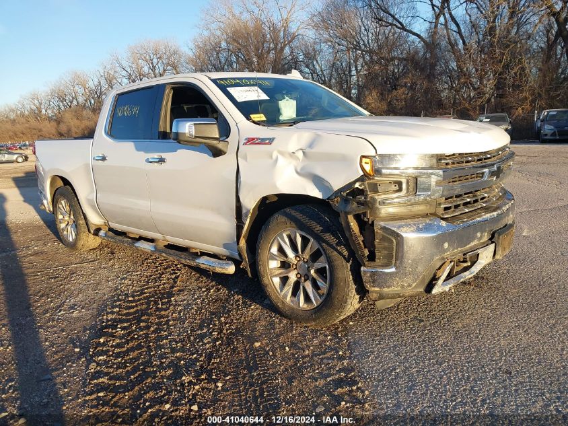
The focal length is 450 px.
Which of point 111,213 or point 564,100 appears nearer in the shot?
point 111,213

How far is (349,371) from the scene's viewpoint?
2834 millimetres

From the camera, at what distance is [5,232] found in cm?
740

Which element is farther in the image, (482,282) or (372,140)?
(482,282)

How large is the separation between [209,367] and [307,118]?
222cm

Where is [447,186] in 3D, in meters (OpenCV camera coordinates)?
(1.08, -0.18, 2.95)

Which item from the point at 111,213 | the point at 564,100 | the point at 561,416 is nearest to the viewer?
the point at 561,416

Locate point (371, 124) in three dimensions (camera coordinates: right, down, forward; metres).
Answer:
(0.66, -0.67, 3.36)

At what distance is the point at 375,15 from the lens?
1583 inches

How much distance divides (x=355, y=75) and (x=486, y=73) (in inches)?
537

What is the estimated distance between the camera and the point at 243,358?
3.06 meters

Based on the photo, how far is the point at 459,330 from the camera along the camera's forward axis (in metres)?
3.26

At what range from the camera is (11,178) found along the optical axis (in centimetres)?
1826

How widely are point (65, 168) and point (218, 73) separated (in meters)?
2.64

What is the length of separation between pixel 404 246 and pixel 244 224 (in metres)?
1.33

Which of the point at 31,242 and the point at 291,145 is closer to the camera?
the point at 291,145

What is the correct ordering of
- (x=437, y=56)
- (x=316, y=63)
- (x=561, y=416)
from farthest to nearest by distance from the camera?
(x=316, y=63) > (x=437, y=56) > (x=561, y=416)

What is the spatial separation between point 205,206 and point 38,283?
7.45 ft

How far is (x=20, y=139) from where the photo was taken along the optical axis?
59.2m

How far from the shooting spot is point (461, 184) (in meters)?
3.07

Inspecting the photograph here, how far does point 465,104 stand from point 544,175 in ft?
85.3

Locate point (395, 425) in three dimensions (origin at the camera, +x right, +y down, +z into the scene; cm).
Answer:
(58, 111, 233)

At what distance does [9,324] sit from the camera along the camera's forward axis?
3787 mm
